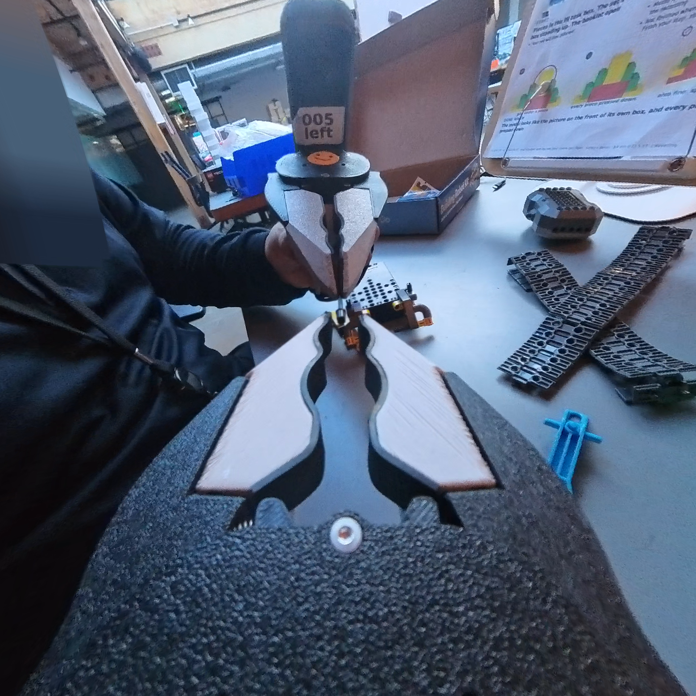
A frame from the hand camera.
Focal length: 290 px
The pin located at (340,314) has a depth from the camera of 21.6 cm.
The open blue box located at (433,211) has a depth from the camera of 45.0 cm.
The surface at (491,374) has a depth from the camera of 23.9 cm.
